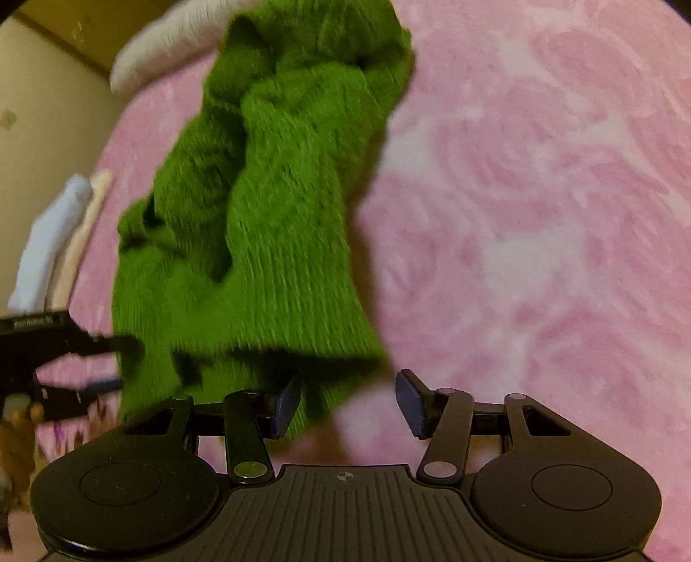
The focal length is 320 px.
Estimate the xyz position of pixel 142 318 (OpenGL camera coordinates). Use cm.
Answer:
(-19.1, -1.8, -26.0)

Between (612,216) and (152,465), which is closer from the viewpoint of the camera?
(152,465)

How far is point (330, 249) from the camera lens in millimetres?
159

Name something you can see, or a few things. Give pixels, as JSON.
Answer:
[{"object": "sweater", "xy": [267, 207]}, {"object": "beige wall", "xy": [42, 107]}]

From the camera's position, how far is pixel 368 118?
7.92 inches

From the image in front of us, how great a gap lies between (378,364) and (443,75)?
0.246 m

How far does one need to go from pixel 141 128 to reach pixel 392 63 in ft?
1.914

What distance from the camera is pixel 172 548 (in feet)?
0.110

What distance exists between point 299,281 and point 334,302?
0.063ft

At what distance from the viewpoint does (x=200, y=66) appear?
0.486m

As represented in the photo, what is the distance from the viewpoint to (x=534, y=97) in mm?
182

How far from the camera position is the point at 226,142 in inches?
8.11

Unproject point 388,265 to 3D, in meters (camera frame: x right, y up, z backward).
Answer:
(0.026, 0.021, -0.194)

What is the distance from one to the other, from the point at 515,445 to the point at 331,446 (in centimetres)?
13.2

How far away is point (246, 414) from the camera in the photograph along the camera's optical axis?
0.082 metres

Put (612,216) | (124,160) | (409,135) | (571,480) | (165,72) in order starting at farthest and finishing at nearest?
(165,72), (124,160), (409,135), (612,216), (571,480)

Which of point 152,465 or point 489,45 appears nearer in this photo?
point 152,465

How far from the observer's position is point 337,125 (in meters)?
0.184
